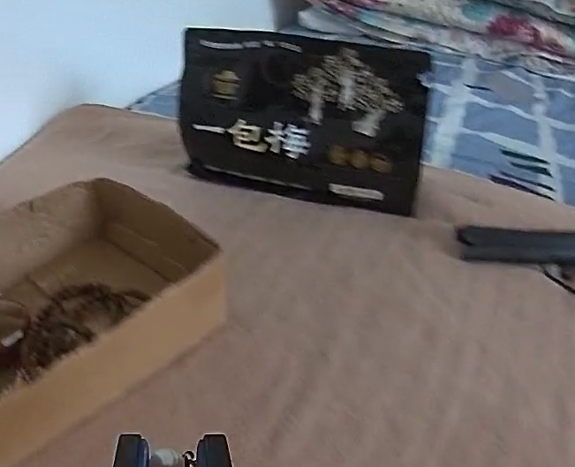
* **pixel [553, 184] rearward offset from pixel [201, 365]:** 25.5 cm.
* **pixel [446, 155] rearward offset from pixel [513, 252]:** 20.1 cm.
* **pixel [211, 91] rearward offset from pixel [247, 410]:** 18.9 cm.
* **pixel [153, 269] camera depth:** 41.5 cm.
